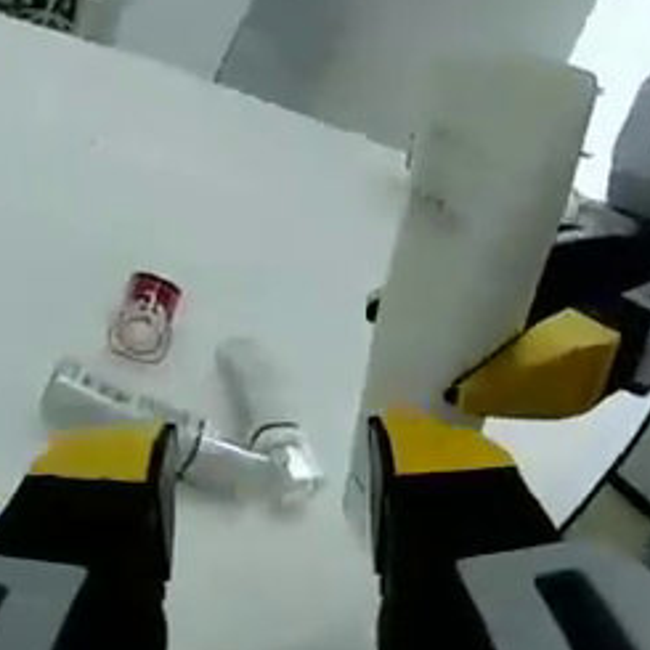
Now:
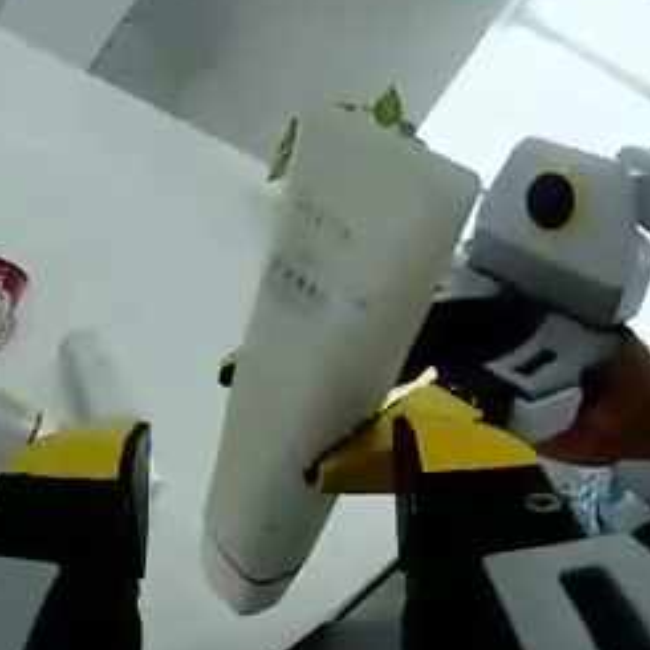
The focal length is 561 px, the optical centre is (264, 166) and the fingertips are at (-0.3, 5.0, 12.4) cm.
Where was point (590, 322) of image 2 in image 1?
out of view
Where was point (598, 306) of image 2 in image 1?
out of view
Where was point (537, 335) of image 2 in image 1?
out of view
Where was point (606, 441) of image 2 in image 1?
out of view
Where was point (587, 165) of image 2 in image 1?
out of view
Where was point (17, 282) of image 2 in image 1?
[170, 296]
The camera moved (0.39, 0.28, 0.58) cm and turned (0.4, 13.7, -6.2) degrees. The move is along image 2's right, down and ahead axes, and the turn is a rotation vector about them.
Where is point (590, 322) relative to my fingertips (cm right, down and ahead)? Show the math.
Same point in image 1: out of view, so can't triangulate
Depth by eye ≈ 18.8 cm
Right of the camera ≈ 12.8 cm
Down from the camera ≈ 6.1 cm
Offset = (right, down, depth) - fingertips = (12.8, 6.1, 18.8) - (-0.3, 5.0, 12.4) = (13.1, 1.1, 6.4) cm
Between the fingers? no
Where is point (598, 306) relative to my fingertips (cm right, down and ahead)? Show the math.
Same point in image 1: out of view, so can't triangulate
Depth by eye ≈ 18.5 cm
Right of the camera ≈ 12.9 cm
Down from the camera ≈ 5.4 cm
Offset = (right, down, depth) - fingertips = (12.9, 5.4, 18.5) - (-0.3, 5.0, 12.4) = (13.2, 0.4, 6.1) cm
Between the fingers? no
